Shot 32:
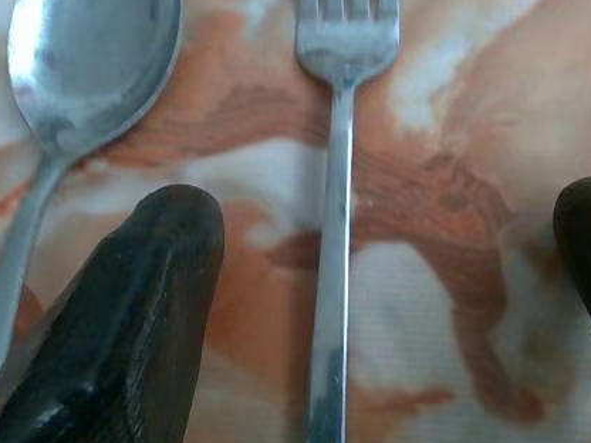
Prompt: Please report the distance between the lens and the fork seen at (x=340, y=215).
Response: 0.106 m

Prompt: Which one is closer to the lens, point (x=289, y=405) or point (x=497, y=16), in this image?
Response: point (x=289, y=405)

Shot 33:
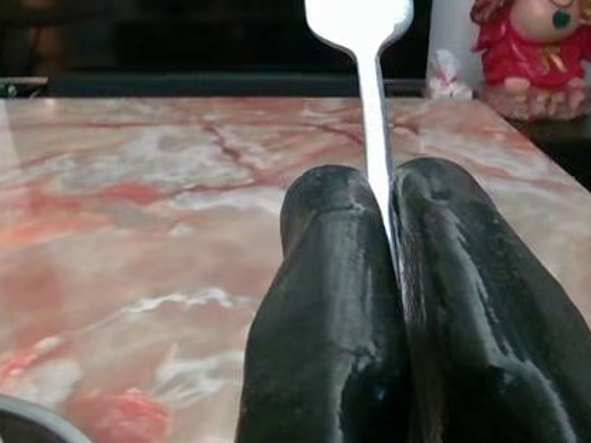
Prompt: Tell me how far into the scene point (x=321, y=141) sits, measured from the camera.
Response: 0.630 m

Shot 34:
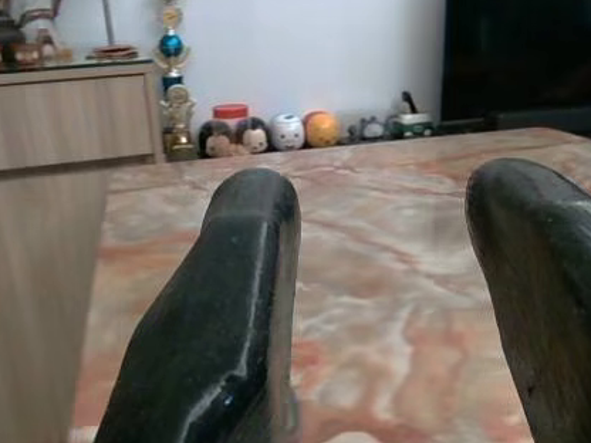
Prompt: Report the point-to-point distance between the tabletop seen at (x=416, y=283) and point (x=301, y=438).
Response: 0.218 m

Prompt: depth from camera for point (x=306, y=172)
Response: 0.877 m

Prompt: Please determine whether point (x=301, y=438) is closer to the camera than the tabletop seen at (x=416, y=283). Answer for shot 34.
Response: yes

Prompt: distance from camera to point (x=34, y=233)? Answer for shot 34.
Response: 1.027 m

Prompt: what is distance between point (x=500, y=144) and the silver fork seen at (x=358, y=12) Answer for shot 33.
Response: 0.553 m

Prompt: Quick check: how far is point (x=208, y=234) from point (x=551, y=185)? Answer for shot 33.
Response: 0.316 m

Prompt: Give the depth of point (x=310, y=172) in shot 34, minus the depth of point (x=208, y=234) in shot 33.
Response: 0.451 m

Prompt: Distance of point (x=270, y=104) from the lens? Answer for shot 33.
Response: 0.788 m

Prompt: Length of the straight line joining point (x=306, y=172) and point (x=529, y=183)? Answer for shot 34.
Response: 0.794 m

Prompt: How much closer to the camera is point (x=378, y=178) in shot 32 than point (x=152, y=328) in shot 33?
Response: 0.210 m

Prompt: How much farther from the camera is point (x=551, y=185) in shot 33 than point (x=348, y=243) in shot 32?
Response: 0.411 m

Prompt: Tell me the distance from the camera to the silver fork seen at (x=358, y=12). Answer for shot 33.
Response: 0.114 m

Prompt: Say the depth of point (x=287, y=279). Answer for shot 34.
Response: 0.081 m

